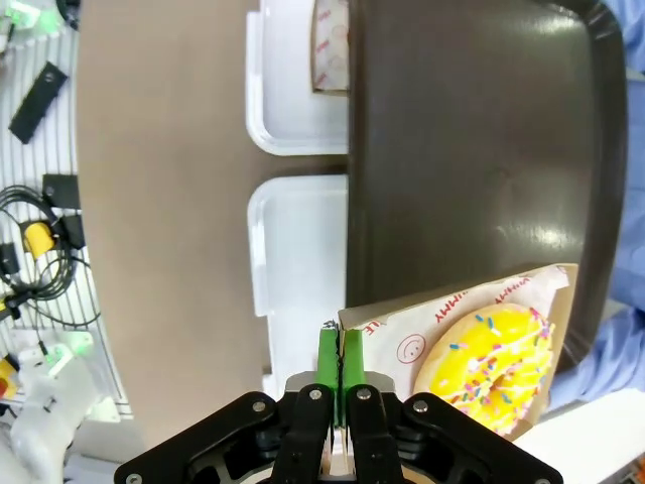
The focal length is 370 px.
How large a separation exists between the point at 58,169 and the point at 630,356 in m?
0.98

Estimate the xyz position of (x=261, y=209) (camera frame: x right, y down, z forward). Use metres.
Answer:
(-0.075, -0.050, 0.440)

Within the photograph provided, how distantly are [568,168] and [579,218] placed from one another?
55 mm

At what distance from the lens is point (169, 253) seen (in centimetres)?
46.0

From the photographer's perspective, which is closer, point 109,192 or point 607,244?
point 607,244

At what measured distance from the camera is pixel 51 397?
0.49 m

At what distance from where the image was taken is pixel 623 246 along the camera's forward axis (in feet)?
1.47

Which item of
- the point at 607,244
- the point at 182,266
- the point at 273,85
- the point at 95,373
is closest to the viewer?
the point at 607,244

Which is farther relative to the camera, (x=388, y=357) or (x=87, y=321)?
(x=87, y=321)

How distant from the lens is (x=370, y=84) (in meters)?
0.24

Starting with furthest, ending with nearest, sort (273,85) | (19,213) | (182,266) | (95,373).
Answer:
1. (95,373)
2. (19,213)
3. (182,266)
4. (273,85)

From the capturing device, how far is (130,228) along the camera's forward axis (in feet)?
1.45

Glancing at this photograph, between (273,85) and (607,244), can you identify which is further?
(273,85)

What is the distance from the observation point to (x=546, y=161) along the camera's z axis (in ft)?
0.94

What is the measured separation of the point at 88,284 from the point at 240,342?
0.34 m

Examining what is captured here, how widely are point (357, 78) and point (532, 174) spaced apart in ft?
0.59

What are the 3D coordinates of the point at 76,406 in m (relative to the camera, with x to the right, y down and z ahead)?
(-0.471, 0.298, 0.537)

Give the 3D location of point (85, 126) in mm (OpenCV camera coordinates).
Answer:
(-317, -165, 395)

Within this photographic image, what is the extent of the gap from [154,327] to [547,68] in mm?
577

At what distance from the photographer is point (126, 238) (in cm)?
44.5

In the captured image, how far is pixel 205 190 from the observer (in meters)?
0.44

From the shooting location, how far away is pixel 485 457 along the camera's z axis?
0.07 meters

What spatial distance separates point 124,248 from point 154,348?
0.16 metres
